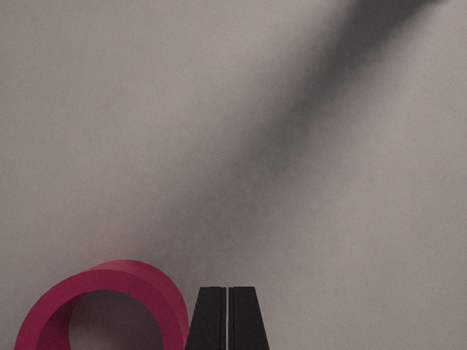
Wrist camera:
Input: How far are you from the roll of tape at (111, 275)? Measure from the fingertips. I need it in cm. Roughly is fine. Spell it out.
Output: twelve centimetres
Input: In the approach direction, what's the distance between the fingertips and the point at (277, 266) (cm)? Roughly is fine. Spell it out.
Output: thirteen centimetres
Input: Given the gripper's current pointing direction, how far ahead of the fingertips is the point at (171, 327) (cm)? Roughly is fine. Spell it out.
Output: seven centimetres
